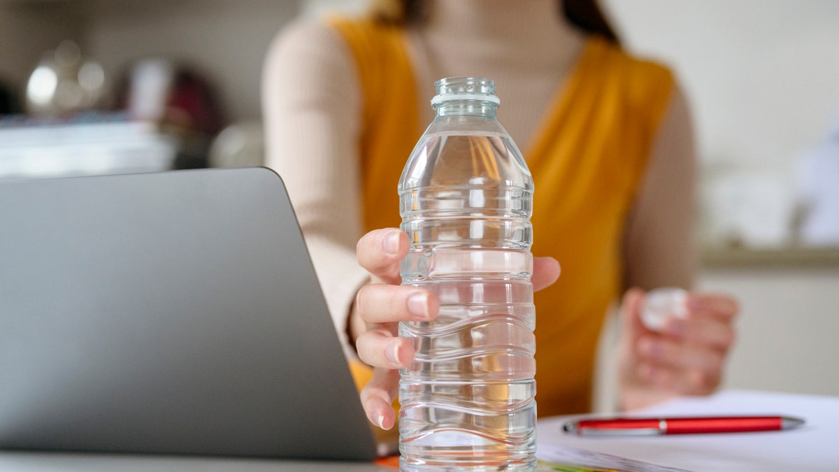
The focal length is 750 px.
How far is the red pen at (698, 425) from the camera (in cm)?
58.7
